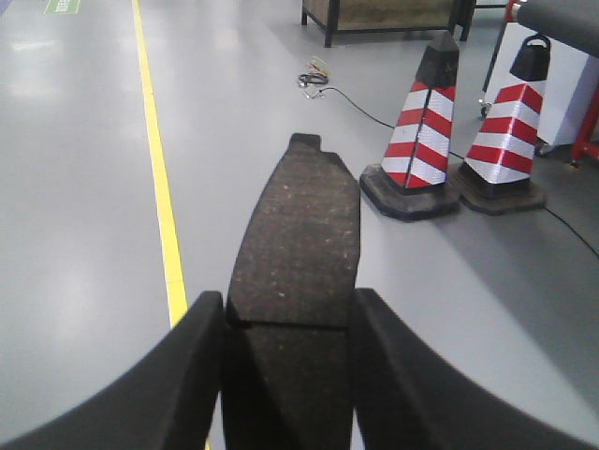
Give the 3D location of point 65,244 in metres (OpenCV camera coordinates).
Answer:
(-0.775, 0.136, 1.623)

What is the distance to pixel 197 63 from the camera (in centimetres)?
313.9

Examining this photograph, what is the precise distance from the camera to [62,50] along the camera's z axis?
3253mm

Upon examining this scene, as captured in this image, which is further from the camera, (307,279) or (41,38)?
(41,38)

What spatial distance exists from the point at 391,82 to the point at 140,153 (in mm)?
1719

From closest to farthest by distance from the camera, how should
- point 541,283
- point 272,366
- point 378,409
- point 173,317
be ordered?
point 378,409, point 272,366, point 173,317, point 541,283

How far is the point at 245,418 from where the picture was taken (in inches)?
4.51

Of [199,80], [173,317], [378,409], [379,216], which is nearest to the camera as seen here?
[378,409]

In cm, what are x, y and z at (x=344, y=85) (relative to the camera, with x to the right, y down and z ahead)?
(36.3, -76.0, 293.9)

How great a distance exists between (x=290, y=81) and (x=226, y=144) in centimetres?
93.5

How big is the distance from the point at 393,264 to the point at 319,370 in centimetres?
156.3

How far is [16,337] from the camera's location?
1303mm

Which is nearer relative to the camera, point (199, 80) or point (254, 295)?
point (254, 295)

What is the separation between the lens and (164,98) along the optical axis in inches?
104.41

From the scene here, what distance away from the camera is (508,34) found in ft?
7.72

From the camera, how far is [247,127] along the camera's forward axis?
7.918ft

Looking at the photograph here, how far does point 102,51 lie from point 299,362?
358.6 cm

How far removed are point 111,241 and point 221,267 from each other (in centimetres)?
41.7

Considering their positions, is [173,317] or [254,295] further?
[173,317]

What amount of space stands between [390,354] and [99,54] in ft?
11.63

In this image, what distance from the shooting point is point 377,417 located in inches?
3.72

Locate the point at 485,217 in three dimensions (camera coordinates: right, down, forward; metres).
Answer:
(0.803, 0.048, 1.885)

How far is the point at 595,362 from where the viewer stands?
1336 millimetres
